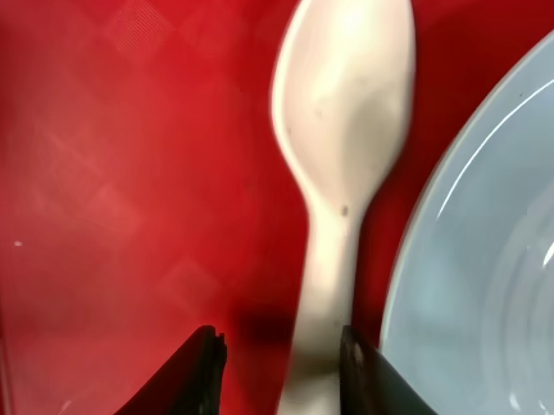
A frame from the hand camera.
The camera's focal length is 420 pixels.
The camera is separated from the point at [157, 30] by 9.5 cm.
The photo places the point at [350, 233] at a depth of 9.7 cm.
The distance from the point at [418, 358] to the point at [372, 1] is 8.7 cm.
